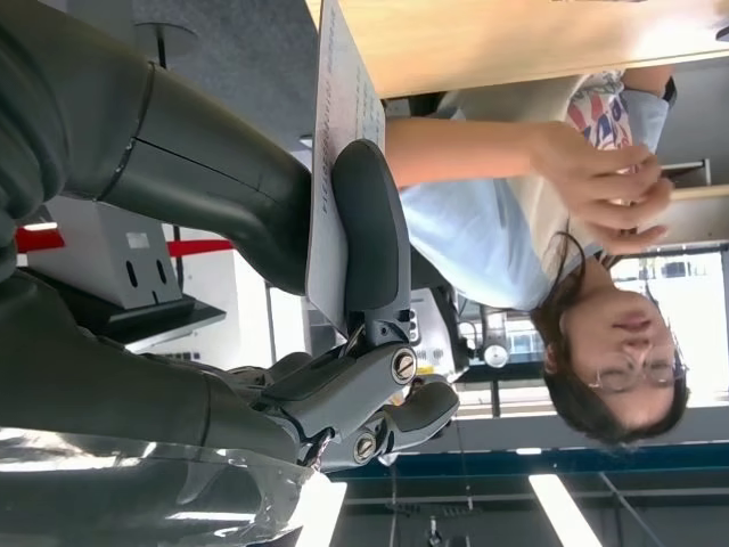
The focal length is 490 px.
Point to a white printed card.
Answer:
(335, 137)

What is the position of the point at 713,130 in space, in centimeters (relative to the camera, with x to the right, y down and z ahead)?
(176.4, -72.3, 249.7)

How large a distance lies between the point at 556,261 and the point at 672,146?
2.31m

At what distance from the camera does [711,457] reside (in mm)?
3527

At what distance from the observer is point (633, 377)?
0.64 m

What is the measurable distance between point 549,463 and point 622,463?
20.83 inches

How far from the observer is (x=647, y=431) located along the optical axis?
0.64 metres

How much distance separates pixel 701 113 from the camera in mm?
2506

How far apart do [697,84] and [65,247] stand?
2912 millimetres

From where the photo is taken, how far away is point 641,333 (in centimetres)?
64.4

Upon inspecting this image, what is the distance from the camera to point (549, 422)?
4257mm

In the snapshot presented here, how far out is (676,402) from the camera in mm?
633

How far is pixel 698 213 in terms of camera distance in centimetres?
247.8

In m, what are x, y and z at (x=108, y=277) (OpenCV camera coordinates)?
(-0.444, 0.007, 0.841)

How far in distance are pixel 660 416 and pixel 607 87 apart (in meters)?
0.48
